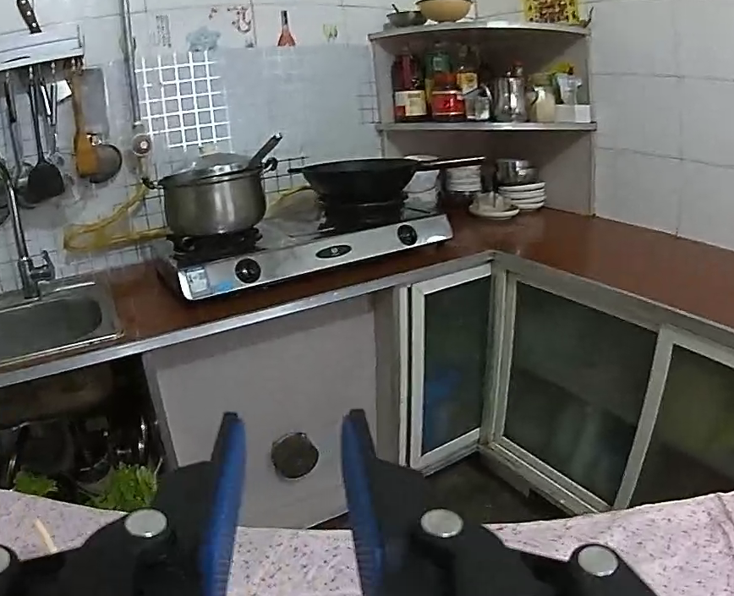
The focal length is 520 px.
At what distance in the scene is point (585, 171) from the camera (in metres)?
1.66

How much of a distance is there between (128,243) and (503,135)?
1.39 metres

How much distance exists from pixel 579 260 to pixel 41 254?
4.512ft

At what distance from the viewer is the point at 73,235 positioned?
1.24 metres

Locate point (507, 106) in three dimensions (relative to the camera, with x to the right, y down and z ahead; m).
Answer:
(0.464, -0.600, 1.545)

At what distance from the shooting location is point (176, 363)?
1.00 meters

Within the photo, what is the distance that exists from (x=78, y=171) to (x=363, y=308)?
829mm

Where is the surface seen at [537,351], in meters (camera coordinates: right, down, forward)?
(0.468, 0.144, 1.366)

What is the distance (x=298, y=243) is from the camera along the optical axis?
1149 mm

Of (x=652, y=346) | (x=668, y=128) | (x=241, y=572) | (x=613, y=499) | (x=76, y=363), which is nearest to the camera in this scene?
(x=241, y=572)

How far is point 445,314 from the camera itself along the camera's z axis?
4.409 ft

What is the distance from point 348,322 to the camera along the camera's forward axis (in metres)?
1.25

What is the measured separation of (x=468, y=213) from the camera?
178.8 cm

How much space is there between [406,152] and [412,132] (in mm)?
76

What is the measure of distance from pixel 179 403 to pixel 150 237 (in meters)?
0.60

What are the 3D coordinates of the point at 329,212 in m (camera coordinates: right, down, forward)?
(-0.098, -0.227, 1.370)

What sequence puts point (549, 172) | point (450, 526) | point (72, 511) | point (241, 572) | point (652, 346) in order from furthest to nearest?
point (549, 172) > point (652, 346) > point (72, 511) > point (241, 572) > point (450, 526)

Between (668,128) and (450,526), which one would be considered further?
(668,128)

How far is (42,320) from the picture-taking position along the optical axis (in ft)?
3.48

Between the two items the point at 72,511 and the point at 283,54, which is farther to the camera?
the point at 283,54

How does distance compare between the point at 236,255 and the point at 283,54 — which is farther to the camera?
the point at 283,54

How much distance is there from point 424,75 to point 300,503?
140.2 centimetres

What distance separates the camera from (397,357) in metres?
1.30
